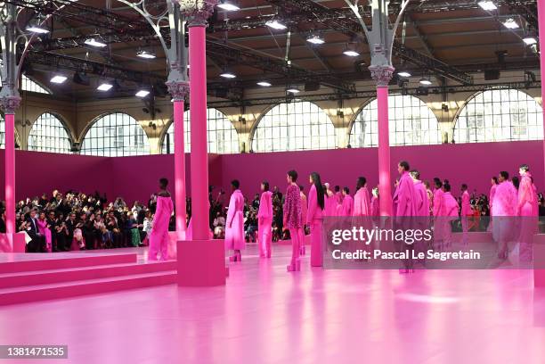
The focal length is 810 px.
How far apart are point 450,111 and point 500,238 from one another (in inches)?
852

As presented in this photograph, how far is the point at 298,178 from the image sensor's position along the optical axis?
105ft

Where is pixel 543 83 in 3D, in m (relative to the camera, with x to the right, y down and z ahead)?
(3.16, -1.15, 9.48)

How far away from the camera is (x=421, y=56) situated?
30.8 meters

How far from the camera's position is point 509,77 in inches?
1362

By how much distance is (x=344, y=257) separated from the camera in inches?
629

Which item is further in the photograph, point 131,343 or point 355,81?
point 355,81

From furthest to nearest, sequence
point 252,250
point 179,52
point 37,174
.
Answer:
point 37,174
point 252,250
point 179,52

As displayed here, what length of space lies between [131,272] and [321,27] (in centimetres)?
1766

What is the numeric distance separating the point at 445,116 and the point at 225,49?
11.3 m

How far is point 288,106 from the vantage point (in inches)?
1515

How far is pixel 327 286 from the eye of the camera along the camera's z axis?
10680 mm

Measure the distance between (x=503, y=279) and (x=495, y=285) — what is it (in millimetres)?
806

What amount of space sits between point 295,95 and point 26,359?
3276 cm

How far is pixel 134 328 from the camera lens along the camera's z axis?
7.07m

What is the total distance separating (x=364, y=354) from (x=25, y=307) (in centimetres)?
481

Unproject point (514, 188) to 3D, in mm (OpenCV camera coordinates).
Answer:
(4514, 125, 15180)

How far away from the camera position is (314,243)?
14.3 metres

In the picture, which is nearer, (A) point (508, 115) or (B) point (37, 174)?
(B) point (37, 174)

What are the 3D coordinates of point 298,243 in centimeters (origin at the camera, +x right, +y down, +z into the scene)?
(44, 103, 1370)

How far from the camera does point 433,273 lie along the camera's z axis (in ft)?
41.5

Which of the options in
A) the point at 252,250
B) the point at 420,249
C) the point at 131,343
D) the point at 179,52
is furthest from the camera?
the point at 252,250

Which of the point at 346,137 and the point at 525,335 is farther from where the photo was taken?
the point at 346,137
